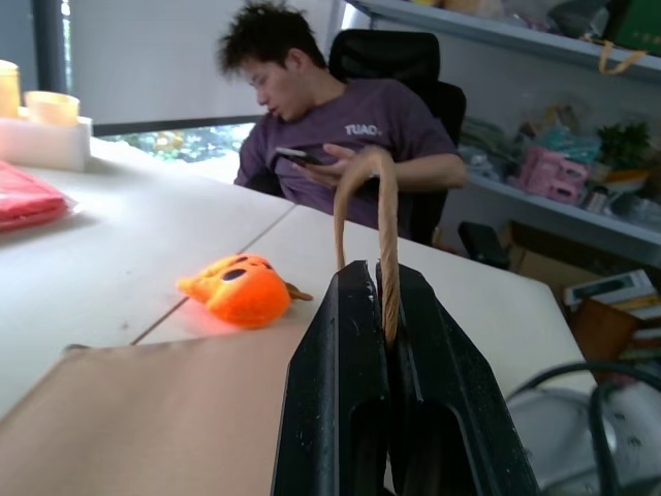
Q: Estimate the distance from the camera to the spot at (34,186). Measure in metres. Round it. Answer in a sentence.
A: In camera coordinates, the spot at (34,186) has a depth of 0.45 m.
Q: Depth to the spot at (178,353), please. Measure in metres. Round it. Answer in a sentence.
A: Relative to the camera, the spot at (178,353) sits at a depth of 0.31 m.
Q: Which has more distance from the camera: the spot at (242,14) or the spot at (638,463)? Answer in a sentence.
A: Comparing how far the spot at (638,463) and the spot at (242,14) are from the camera, the farther is the spot at (242,14).
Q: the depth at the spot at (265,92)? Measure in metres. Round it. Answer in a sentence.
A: In this image, the depth of the spot at (265,92) is roughly 0.87 m.
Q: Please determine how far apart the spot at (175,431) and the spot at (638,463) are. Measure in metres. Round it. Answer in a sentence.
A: The Euclidean distance from the spot at (175,431) to the spot at (638,463) measures 0.24 m.
